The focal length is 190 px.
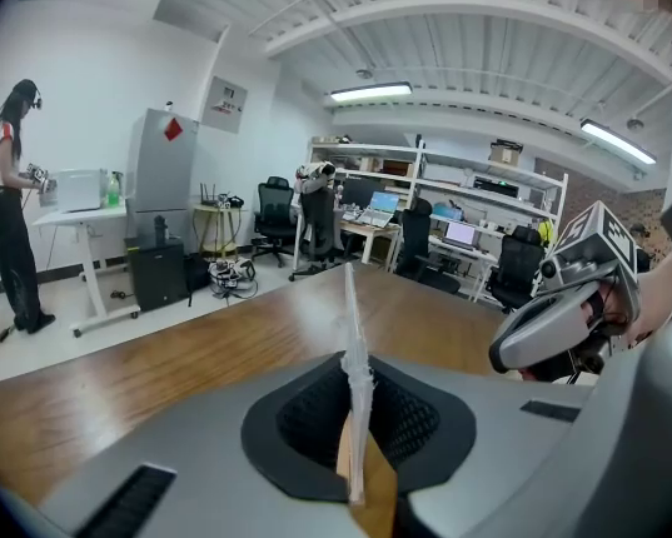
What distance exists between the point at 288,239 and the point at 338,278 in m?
2.516

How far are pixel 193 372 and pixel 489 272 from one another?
2.419 m

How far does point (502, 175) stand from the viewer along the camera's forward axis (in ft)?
6.174

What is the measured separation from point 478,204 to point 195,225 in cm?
465.7

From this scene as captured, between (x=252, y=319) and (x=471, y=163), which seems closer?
(x=252, y=319)

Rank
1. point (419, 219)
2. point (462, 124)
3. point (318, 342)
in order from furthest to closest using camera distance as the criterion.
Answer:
point (462, 124) → point (419, 219) → point (318, 342)

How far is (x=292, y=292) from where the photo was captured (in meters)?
0.459

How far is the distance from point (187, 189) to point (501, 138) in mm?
4120

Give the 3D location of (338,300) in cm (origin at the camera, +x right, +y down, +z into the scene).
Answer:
(0.6, 7.8, 45.9)

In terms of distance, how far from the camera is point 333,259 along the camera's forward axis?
2155mm

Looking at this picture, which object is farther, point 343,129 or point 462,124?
point 343,129

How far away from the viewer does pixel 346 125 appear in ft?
10.599

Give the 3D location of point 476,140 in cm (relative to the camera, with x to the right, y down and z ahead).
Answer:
(234.5, -216.5, 227.9)

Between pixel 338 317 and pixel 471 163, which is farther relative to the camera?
pixel 471 163

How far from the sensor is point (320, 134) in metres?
3.118

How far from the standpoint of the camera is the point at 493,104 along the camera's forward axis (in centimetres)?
147.6

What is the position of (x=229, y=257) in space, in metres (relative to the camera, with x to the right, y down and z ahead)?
(-1.324, -0.133, 2.220)

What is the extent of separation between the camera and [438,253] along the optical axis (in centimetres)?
219.8

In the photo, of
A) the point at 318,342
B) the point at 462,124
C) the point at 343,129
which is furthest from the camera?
the point at 343,129

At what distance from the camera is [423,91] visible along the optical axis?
1946 millimetres

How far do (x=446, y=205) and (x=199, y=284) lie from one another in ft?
9.986

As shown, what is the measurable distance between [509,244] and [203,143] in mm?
3613

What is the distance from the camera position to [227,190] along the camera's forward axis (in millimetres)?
2078
